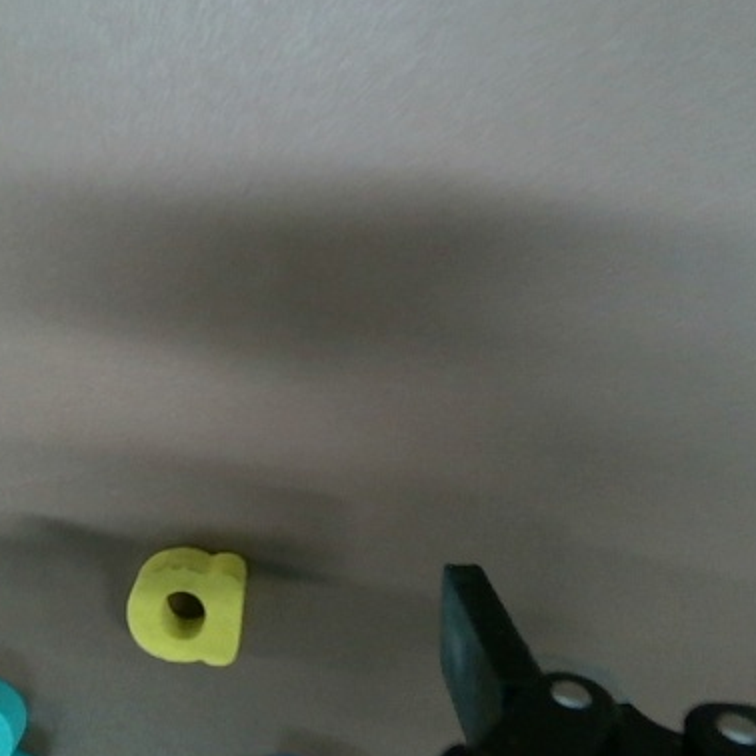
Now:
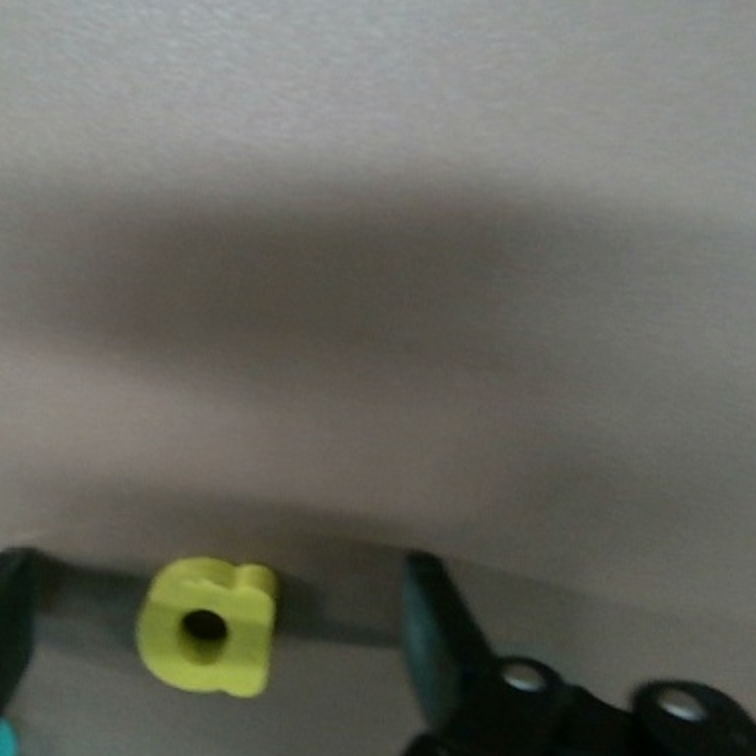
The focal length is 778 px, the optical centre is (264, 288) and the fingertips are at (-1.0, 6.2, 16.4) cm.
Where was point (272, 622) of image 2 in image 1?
[247, 599]
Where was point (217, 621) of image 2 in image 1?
[195, 601]
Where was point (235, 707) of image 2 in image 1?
[213, 675]
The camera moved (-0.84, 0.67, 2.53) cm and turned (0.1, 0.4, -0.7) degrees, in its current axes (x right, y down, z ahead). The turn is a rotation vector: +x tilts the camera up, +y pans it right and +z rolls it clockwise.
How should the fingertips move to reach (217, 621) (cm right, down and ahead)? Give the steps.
In image 1: (195, 601)
Lens distortion: small
Corrected for the turn = (195, 601) rotated by (-0.1, -0.4, 0.7) degrees = (186, 602)
Disparity in x = 186 - 217 = -31 px
Pixels from centre = 186 - 264 = -78 px
Depth = (focal length · move right - pixels from centre · move ahead) / disparity = (778 · (-0.84) - (-78) · 2.53) / (-31) = (-653.52 - (-197.34)) / (-31) = -456.18 / (-31) = 14.7 cm
Right of the camera = (x - centre x) · depth / focal length = (217 - 264) · 14.7 / 778 = -0.9 cm
Down from the camera = (y - centre y) · depth / focal length = (621 - 288) · 14.7 / 778 = 6.3 cm
Offset = (right, down, depth) - fingertips = (-0.9, 6.3, 14.7) - (-1.0, 6.2, 16.4) = (0.1, 0.1, -1.7) cm
Would the fingertips close on that exact spot? yes
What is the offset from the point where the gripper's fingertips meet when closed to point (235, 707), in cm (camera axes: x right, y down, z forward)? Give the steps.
In image 1: (213, 675)
Lens distortion: small
Corrected for the turn = (213, 675) rotated by (-0.1, -0.4, 0.7) degrees = (203, 676)
Disparity in x = 203 - 235 = -32 px
Pixels from centre = 203 - 264 = -61 px
Depth = (focal length · move right - pixels from centre · move ahead) / disparity = (778 · (-0.84) - (-61) · 2.53) / (-32) = (-653.52 - (-154.33)) / (-32) = -499.19 / (-32) = 15.6 cm
Right of the camera = (x - centre x) · depth / focal length = (235 - 264) · 15.6 / 778 = -0.6 cm
Down from the camera = (y - centre y) · depth / focal length = (707 - 288) · 15.6 / 778 = 8.4 cm
Offset = (right, down, depth) - fingertips = (-0.6, 8.4, 15.6) - (-1.0, 6.2, 16.4) = (0.4, 2.2, -0.8) cm
Would the fingertips close on that exact spot? no
